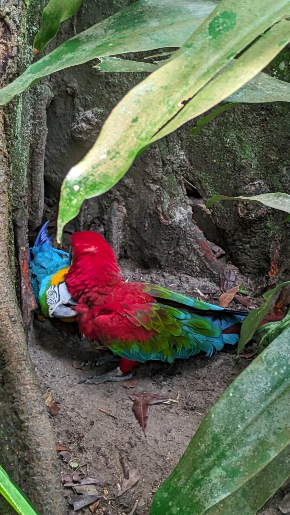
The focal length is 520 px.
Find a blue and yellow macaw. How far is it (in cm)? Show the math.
Location: (50, 278)
Edge pixels: (41, 228), (57, 317)
Apparent size = √((57 − 41)² + (317 − 228)²) = 90 px
Real size ≈ 24.0 cm
Depth = focal length × real size / apparent size = 520 × 24.0 / 90 = 138.7 cm
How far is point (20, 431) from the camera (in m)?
0.878
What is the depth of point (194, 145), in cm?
141.4
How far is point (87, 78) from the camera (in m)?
1.322
